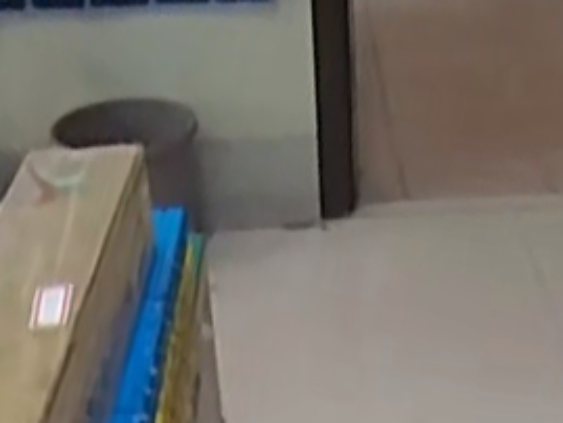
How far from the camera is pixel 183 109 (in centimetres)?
214.9

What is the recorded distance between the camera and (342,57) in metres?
2.096

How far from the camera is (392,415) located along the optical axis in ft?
5.771

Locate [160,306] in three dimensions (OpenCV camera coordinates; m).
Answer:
(-0.063, 0.050, 0.665)

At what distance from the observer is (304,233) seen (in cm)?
218.9

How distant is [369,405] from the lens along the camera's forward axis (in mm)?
1792

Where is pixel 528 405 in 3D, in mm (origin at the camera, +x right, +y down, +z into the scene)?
(341, 267, 1744)

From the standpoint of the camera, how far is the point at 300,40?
6.946ft

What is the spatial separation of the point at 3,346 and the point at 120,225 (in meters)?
0.116

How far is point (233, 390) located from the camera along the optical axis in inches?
71.38

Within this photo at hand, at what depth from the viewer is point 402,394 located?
1797mm

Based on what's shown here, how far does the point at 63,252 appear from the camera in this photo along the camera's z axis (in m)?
0.599

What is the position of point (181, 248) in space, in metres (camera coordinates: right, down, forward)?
(-0.057, 0.021, 0.729)
